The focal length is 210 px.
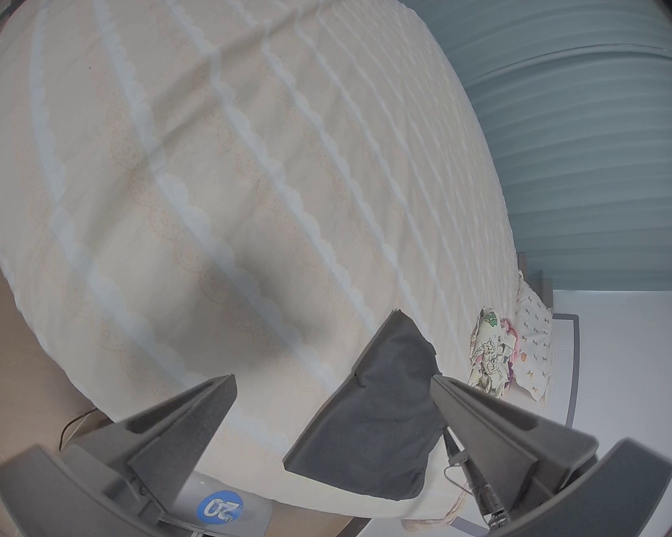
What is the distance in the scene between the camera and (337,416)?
18.2 centimetres

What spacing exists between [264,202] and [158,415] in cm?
15.3

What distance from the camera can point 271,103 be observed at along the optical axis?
0.165 meters

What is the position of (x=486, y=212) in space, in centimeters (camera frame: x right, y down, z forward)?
(50.8, -19.3, 61.8)

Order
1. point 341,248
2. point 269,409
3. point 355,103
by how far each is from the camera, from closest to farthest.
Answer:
point 269,409
point 341,248
point 355,103

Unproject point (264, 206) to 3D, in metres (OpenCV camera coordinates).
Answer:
(-0.057, -0.050, 0.162)

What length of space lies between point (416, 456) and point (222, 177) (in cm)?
49.1

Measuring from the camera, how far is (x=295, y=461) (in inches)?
5.90

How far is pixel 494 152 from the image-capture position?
3.568ft

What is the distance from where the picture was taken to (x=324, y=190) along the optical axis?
0.200m

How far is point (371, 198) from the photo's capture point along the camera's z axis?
0.243 meters

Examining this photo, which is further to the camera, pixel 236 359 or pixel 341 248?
pixel 341 248

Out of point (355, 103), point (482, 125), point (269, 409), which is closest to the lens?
point (269, 409)

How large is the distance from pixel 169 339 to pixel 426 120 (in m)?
0.532

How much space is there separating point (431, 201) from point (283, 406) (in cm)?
36.3

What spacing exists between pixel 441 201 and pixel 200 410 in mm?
438

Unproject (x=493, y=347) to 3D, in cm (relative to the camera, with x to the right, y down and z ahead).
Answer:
(40.4, 19.8, 44.7)

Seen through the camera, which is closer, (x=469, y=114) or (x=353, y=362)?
(x=353, y=362)

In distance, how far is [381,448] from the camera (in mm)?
220

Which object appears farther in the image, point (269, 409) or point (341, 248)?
point (341, 248)

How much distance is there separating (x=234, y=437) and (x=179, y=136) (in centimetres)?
23.6

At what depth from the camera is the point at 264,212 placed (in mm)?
161

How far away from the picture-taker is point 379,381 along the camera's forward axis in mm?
219
